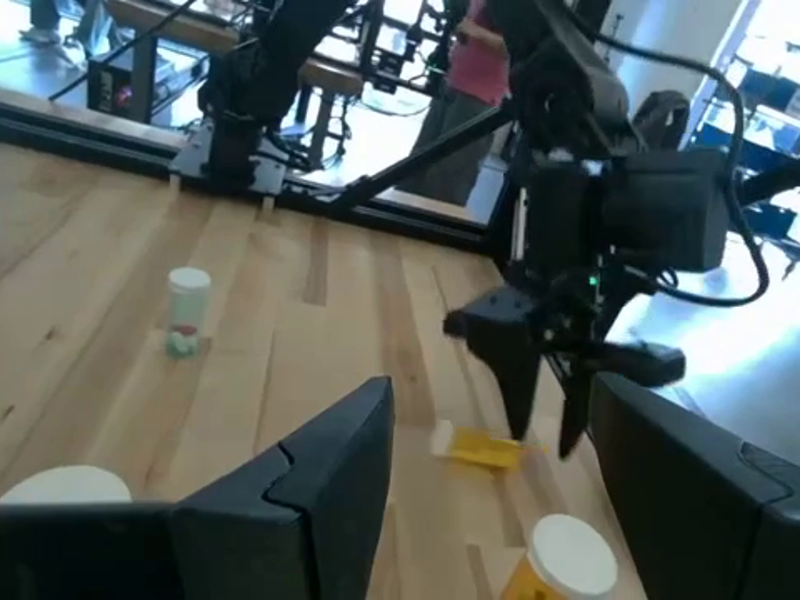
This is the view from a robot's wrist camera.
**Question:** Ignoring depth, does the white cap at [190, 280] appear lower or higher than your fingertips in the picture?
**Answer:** higher

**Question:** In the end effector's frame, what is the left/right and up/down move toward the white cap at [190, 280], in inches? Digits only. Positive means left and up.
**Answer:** (7.3, -2.2)

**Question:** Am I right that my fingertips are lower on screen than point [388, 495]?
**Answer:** no

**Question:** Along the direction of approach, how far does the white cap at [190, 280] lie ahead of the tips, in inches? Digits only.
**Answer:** 10.2

